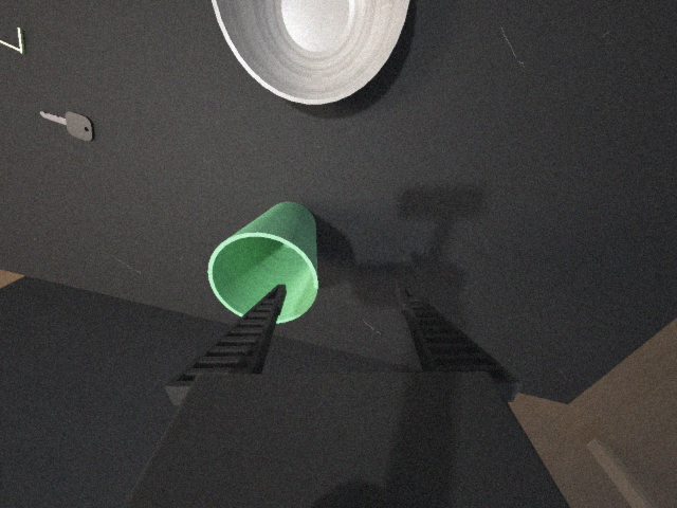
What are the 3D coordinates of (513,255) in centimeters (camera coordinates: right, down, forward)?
(21.3, 0.2, 31.1)

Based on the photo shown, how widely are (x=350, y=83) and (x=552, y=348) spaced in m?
0.456

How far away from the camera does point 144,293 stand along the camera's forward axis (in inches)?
13.71

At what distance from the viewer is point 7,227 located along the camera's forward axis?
305mm

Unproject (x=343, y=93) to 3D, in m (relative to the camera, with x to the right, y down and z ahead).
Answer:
(0.004, -0.124, 0.197)

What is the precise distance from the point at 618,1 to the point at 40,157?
0.545 meters

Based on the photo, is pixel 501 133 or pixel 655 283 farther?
pixel 655 283

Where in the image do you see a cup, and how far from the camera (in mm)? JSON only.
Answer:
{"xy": [269, 261], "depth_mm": 274}

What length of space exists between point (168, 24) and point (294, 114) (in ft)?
0.395

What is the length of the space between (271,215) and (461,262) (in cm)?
23.6

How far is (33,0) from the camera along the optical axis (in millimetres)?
208

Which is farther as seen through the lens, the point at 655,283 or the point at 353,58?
the point at 655,283

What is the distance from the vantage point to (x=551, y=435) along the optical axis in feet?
6.497

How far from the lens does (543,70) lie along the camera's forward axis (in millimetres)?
224

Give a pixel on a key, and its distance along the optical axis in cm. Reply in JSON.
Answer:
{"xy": [74, 124], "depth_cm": 24.8}

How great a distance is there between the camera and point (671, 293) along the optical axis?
13.10 inches

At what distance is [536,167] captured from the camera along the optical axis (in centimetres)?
26.2

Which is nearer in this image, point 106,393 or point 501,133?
point 501,133

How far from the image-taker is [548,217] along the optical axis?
0.942 feet
